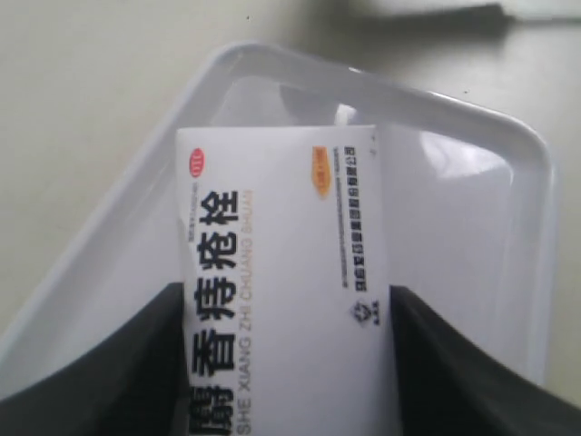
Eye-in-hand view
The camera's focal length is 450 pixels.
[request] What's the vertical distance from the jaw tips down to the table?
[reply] approx. 6.9 cm
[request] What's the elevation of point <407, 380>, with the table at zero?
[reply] approx. 8.8 cm
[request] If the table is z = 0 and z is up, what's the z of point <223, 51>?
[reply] approx. 0.0 cm
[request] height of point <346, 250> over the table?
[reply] approx. 9.2 cm
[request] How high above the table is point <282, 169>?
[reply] approx. 9.7 cm
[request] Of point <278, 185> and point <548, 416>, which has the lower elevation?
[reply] point <278, 185>
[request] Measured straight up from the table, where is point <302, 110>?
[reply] approx. 0.0 cm
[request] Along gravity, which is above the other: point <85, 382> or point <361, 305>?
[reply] point <85, 382>
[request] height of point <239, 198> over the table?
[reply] approx. 9.5 cm
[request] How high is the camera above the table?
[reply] approx. 18.8 cm
